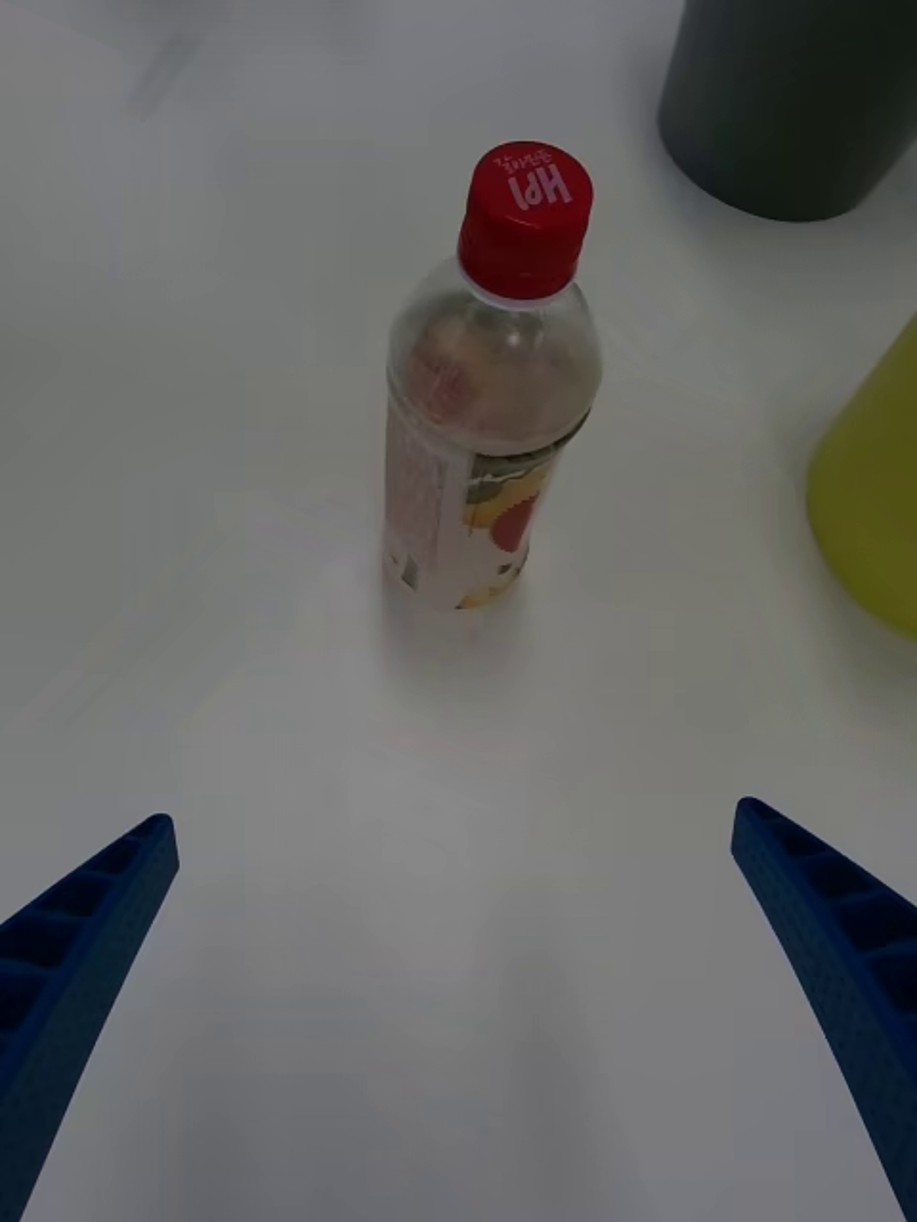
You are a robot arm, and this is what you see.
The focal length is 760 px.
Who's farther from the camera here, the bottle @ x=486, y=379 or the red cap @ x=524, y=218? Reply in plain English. The bottle, it's more distant.
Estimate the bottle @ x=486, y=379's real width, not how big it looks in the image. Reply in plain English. Best guess: 6.3 centimetres.
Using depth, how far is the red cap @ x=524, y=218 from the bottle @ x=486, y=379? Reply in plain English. approx 4.6 centimetres
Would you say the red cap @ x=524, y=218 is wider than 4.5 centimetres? nope
